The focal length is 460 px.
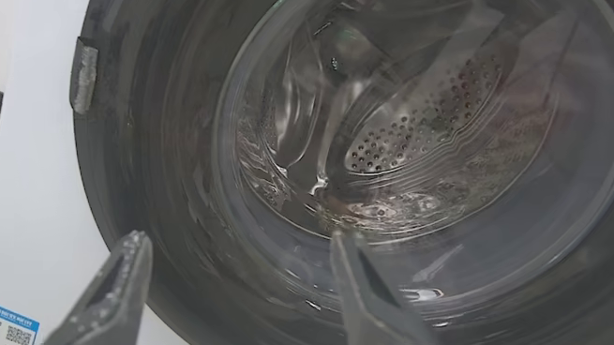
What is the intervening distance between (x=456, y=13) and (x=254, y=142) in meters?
0.178

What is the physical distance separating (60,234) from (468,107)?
14.64 inches

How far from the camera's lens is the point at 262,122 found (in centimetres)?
38.9

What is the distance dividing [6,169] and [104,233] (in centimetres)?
10.5

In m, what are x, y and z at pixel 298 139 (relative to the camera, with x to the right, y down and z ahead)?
(-0.008, -0.029, 0.413)

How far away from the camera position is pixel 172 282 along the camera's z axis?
0.384 m

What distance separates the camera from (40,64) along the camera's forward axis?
325 millimetres

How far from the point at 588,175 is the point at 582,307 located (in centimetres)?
10.7

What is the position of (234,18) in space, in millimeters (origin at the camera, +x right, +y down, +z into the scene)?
(-48, -101, 310)

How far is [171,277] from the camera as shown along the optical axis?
0.382 metres

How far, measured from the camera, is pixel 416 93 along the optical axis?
39.3 centimetres

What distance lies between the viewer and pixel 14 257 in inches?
16.27

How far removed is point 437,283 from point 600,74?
208 millimetres

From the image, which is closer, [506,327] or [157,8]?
[157,8]

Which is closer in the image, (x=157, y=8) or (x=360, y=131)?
(x=157, y=8)

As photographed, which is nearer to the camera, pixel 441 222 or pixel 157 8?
pixel 157 8

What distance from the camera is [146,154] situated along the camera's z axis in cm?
33.9

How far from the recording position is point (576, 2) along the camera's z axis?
30.8 cm

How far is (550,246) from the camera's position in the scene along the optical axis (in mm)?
392

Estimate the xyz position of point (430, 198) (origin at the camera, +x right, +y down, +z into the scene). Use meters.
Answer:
(0.111, 0.024, 0.433)
